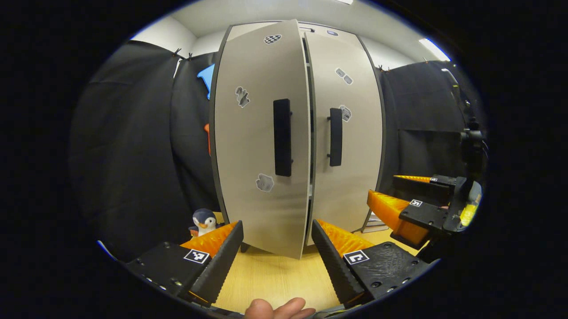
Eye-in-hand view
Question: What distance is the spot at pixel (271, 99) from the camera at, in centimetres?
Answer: 25.6 centimeters

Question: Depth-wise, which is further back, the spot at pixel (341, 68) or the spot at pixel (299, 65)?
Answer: The spot at pixel (341, 68)

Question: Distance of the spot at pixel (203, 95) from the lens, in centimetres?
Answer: 86.0 centimeters

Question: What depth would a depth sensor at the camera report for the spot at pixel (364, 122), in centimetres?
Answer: 31.8 centimeters

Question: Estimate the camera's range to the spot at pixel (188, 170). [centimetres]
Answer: 88.1 centimeters

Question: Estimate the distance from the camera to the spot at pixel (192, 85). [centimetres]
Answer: 79.7 centimeters

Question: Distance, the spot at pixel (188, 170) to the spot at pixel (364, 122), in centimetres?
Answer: 108.9 centimeters

